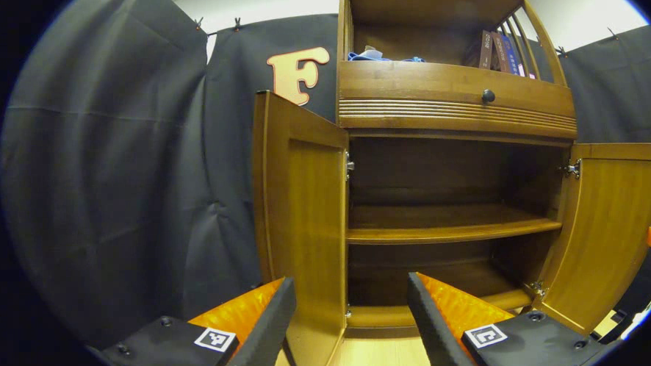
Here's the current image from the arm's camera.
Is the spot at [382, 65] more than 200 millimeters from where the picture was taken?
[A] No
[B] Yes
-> [B] Yes
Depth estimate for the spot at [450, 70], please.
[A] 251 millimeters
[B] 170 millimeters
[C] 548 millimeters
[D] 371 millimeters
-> [D] 371 millimeters
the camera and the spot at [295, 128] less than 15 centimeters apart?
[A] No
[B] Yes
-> [A] No
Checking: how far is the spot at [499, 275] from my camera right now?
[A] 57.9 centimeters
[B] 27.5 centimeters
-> [A] 57.9 centimeters
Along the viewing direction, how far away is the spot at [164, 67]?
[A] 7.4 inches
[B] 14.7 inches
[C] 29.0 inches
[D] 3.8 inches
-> [C] 29.0 inches
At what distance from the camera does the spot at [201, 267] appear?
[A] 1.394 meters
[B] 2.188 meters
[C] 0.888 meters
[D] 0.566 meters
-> [C] 0.888 meters
